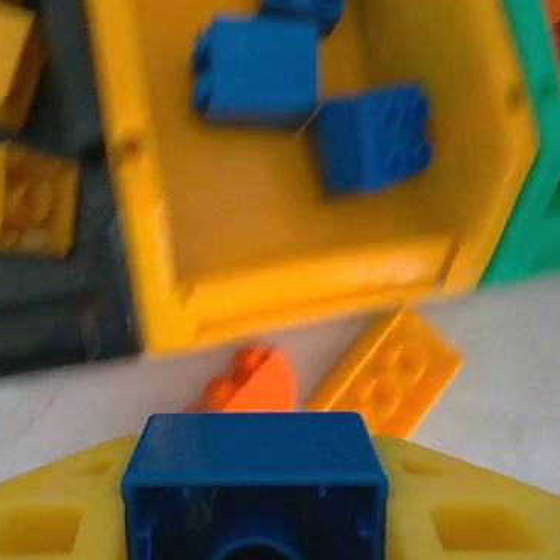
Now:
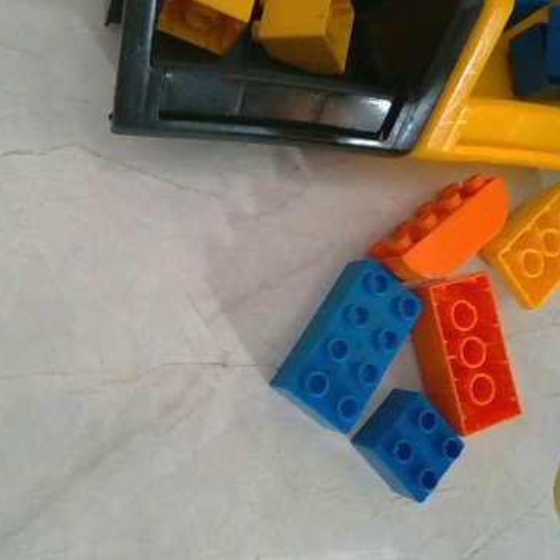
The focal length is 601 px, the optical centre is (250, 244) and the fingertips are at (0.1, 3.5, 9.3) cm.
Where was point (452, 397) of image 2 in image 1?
out of view
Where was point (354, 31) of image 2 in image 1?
[80, 191]
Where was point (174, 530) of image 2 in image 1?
out of view
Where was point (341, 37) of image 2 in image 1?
[57, 208]
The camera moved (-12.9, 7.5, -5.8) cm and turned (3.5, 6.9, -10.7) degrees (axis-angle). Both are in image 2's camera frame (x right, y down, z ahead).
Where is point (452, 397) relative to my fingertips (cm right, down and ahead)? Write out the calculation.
Same point in image 1: out of view, so can't triangulate
Estimated depth ≈ 24.5 cm
Right of the camera = (x - centre x) · depth / focal length = (452 - 250) · 24.5 / 601 = 8.2 cm
Down from the camera = (y - centre y) · depth / focal length = (397 - 244) · 24.5 / 601 = 6.2 cm
Offset = (right, down, depth) - fingertips = (8.2, 6.2, 24.5) - (0.1, 3.5, 9.3) = (8.1, 2.7, 15.2) cm
Between the fingers? no
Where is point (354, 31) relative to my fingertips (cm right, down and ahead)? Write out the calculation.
Same point in image 1: (80, 191)
Lens distortion: small
Without the rotation = (80, 191) rotated by (-3.5, -6.9, 10.7) degrees = (10, 188)
Shift in x = 10 - 354 = -344 px
Pixels from centre = 10 - 250 = -240 px
Depth = (focal length · move right - pixels from centre · move ahead) / shift = (601 · (-12.9) - (-240) · (-5.8)) / (-344) = (-7752.9 - 1392) / (-344) = -9144.9 / (-344) = 26.6 cm
Right of the camera = (x - centre x) · depth / focal length = (354 - 250) · 26.6 / 601 = 4.6 cm
Down from the camera = (y - centre y) · depth / focal length = (31 - 244) · 26.6 / 601 = -9.4 cm
Offset = (right, down, depth) - fingertips = (4.6, -9.4, 26.6) - (0.1, 3.5, 9.3) = (4.5, -12.9, 17.3) cm
Between the fingers? no
